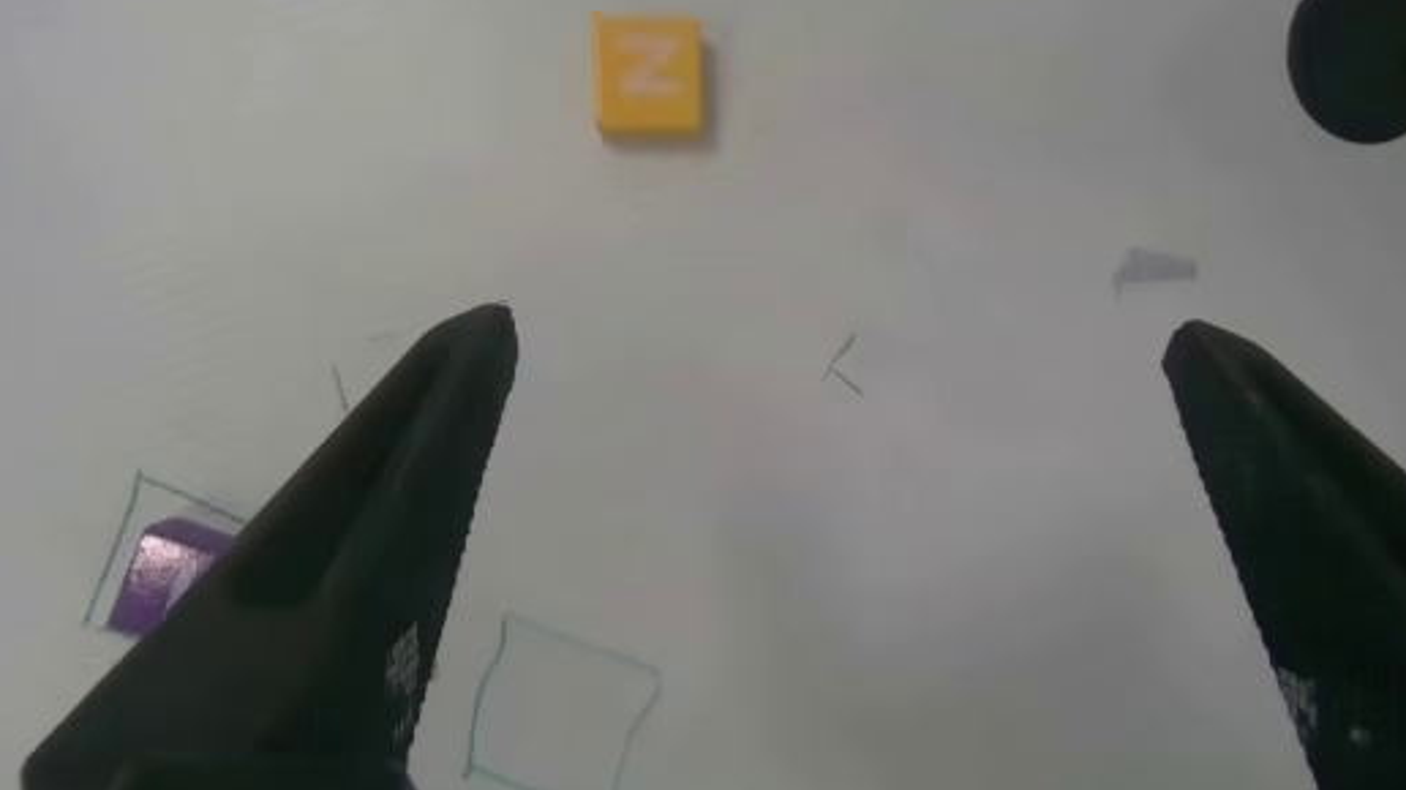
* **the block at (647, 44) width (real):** 1 inch
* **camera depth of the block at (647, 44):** 10 inches
